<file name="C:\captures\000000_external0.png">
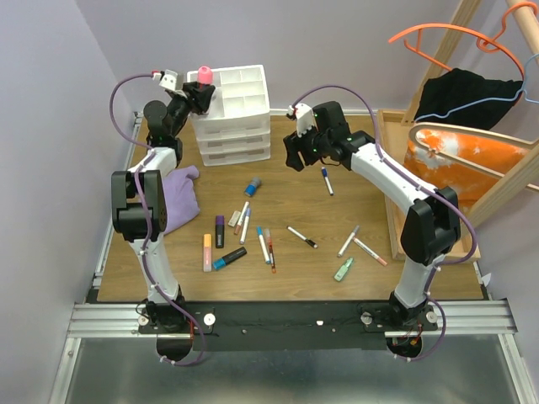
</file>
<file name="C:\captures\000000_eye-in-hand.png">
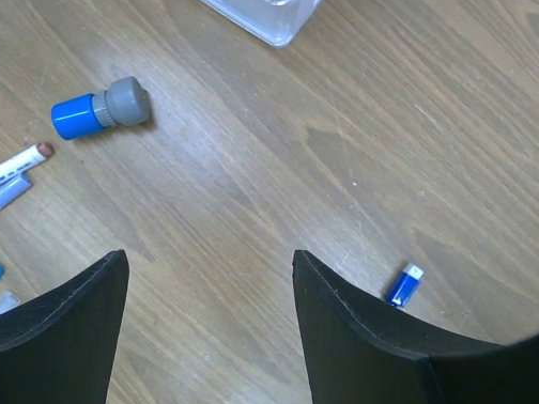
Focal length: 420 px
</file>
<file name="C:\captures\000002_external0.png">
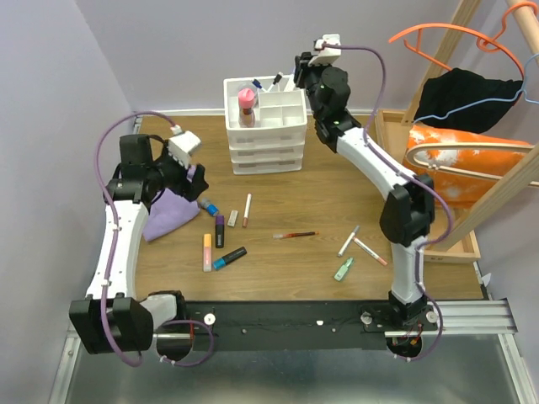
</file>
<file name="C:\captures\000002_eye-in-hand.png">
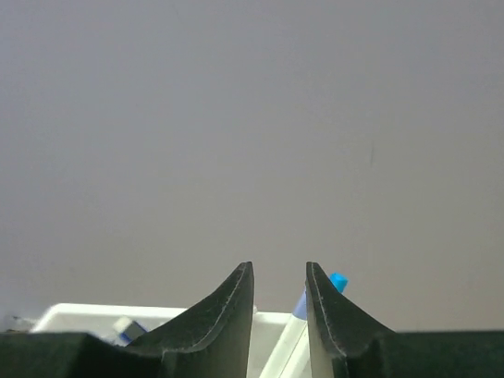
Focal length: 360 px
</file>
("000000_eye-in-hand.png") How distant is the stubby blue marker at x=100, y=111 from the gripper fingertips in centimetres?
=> About 18.5 cm straight-line.
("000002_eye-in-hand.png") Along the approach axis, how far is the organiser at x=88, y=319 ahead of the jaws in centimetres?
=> Roughly 4.7 cm ahead of the tips.
